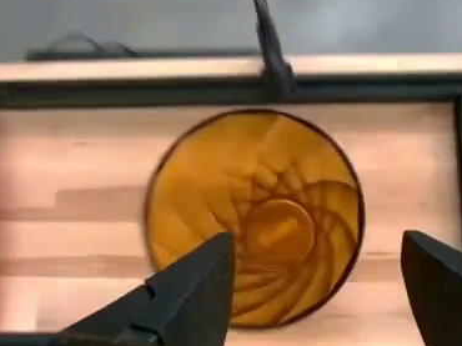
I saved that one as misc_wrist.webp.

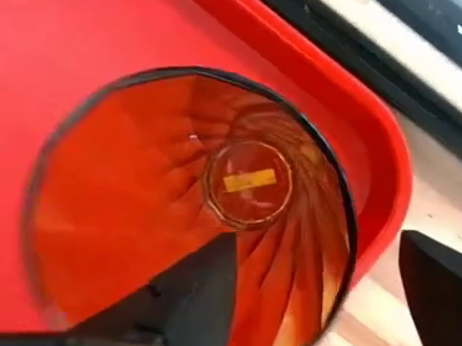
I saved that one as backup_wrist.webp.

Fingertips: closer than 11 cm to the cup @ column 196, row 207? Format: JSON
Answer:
{"estimate": false}
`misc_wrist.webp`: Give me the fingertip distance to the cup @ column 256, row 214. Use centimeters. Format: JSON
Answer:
{"estimate_cm": 21.1}
